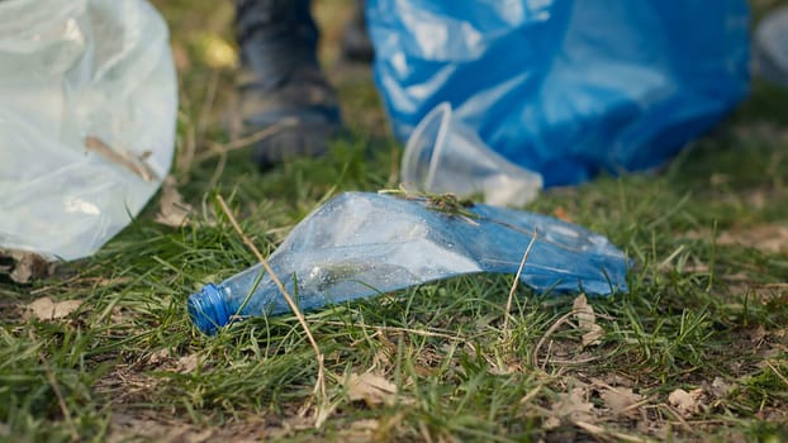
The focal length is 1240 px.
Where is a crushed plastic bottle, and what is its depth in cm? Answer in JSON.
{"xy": [408, 257], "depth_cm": 78.7}
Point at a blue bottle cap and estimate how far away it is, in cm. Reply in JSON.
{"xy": [208, 309], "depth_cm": 77.2}
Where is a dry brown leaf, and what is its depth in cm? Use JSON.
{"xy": [122, 157], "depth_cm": 93.9}
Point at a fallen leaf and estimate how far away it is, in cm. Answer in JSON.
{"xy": [51, 309], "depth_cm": 82.0}
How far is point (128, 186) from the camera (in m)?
0.918
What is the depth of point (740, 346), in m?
0.823
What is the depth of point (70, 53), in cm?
94.1
